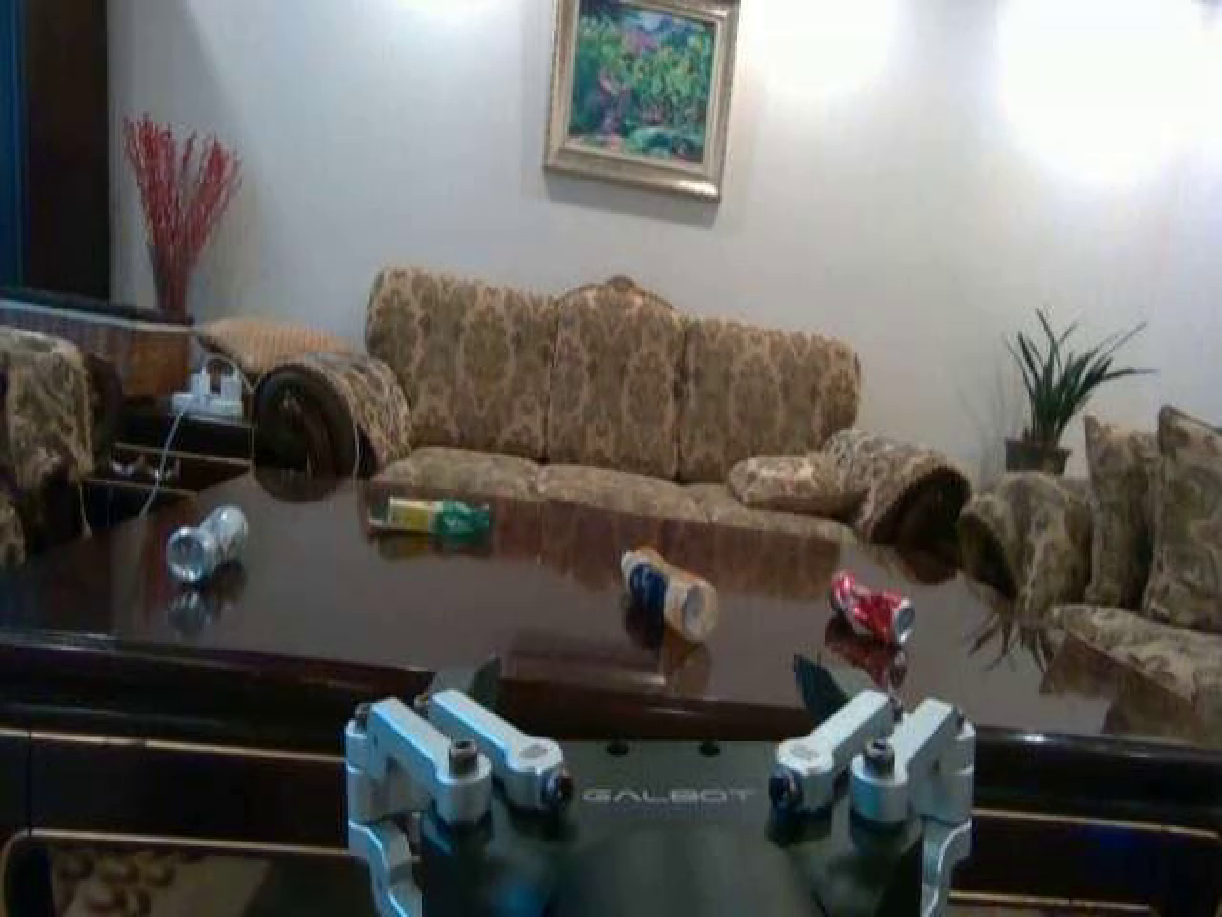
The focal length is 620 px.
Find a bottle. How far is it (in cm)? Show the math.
Location: (673, 593)
Opposite edges: (653, 615), (682, 572)
Size in pixels = sqrt((682 - 653)**2 + (615 - 572)**2) = 52 px
Physical size ~ 7.9 cm
Depth = focal length * physical size / size in pixels = 620 * 7.9 / 52 = 94.2 cm
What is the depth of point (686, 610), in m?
0.872
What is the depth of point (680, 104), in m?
2.762
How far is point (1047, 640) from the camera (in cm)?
111.9
